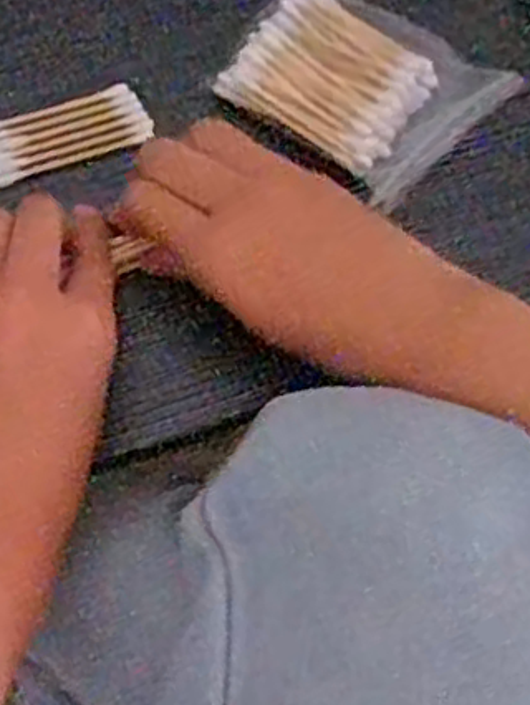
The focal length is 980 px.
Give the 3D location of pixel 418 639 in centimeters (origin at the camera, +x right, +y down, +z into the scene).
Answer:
(4.3, 8.2, 27.7)

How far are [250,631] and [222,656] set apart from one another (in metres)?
0.013

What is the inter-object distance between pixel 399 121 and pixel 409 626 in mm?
224

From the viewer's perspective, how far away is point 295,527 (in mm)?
295

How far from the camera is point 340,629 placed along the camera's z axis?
283 mm

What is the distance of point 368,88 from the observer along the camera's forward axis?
0.416 m

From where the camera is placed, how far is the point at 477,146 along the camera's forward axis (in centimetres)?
41.9

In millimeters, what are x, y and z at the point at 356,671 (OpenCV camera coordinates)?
(26, 92, 279)

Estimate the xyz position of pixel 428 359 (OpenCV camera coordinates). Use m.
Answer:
(0.055, 0.003, 0.342)

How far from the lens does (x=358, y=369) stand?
0.346 meters

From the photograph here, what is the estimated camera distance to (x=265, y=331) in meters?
0.351

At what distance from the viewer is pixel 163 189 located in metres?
0.353

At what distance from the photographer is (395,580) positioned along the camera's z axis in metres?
0.281

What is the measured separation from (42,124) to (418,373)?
0.631 ft

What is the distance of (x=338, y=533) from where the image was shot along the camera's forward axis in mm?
290

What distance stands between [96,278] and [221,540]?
10.7 centimetres
